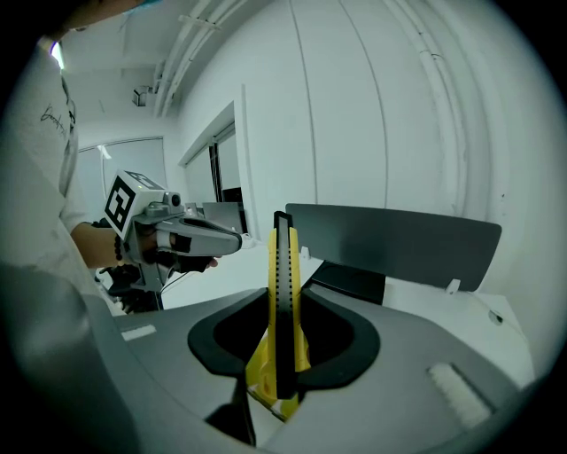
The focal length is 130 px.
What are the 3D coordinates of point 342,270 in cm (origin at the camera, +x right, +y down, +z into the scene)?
(17.7, 14.3, 38.3)

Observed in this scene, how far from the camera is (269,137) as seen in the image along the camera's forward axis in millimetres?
681

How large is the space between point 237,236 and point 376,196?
528mm

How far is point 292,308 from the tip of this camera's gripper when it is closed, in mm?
26

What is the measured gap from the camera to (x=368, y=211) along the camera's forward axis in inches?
15.23

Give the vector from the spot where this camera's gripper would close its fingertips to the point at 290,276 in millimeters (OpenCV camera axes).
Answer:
(12, -5, 13)

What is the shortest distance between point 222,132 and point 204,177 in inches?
29.87

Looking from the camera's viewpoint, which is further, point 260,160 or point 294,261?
point 260,160

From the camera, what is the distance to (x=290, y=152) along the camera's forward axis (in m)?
0.636

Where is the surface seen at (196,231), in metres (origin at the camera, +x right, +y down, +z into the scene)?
(-0.106, 0.009, 0.143)

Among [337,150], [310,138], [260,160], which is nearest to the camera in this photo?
[337,150]

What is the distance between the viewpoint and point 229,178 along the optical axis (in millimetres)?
1356

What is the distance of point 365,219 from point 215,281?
0.613m

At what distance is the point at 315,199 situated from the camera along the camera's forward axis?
0.630 metres

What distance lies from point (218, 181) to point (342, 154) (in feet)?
4.770

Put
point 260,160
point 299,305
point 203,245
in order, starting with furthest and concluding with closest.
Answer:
point 260,160 → point 203,245 → point 299,305

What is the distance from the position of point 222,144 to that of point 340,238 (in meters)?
1.522

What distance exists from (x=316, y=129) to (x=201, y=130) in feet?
4.470

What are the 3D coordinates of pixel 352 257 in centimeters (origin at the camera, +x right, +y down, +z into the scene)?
(25.8, 12.6, 47.5)

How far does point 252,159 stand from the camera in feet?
2.650

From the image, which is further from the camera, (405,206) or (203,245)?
(405,206)

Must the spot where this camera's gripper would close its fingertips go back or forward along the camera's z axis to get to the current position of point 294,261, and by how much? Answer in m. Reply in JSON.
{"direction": "forward", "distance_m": 0.019}

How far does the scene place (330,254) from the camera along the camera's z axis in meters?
0.532

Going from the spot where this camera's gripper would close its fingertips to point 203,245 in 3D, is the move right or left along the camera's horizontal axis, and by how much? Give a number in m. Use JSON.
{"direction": "left", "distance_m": 0.089}

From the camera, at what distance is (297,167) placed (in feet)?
2.093

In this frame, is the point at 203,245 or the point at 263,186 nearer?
the point at 203,245

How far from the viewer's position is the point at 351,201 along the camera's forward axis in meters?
0.531
